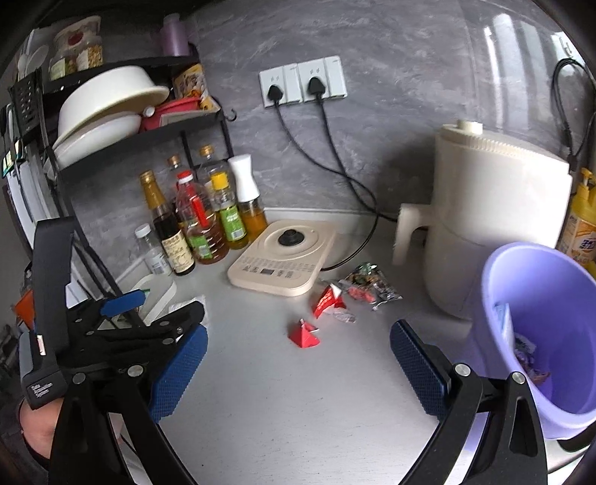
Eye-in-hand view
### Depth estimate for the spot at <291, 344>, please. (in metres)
Close to 0.305 m.

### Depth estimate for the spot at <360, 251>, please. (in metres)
Close to 0.463 m.

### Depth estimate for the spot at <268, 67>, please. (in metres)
Close to 0.388 m.

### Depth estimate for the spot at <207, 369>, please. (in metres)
Close to 0.282 m.

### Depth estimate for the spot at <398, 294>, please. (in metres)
Close to 0.316 m.

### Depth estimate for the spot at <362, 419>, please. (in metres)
Close to 0.196 m.

